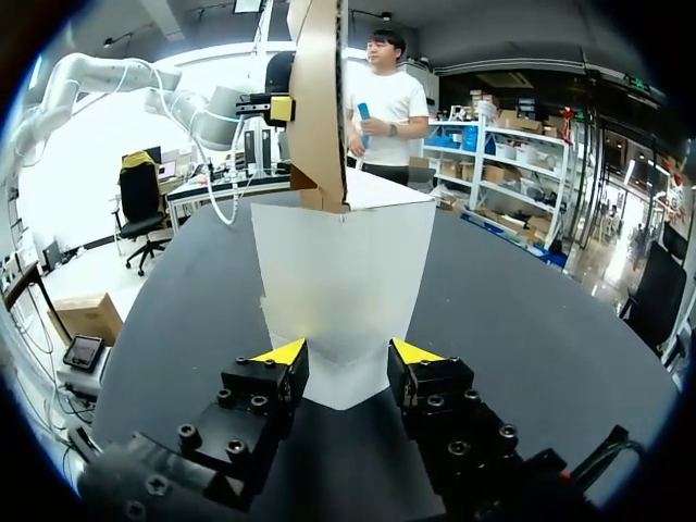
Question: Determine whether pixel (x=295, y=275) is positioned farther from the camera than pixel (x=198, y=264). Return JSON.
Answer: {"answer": false}

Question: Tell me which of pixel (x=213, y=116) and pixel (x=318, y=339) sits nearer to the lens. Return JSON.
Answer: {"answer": "pixel (x=318, y=339)"}

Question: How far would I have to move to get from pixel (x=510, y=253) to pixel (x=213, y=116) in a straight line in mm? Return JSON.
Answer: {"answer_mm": 668}

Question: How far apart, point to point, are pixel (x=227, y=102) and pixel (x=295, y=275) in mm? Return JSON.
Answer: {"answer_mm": 458}

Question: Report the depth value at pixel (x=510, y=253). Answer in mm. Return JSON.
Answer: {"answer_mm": 378}

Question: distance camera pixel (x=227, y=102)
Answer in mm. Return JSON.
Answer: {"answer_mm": 330}

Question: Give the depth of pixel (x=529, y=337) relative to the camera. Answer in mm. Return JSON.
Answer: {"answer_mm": 183}

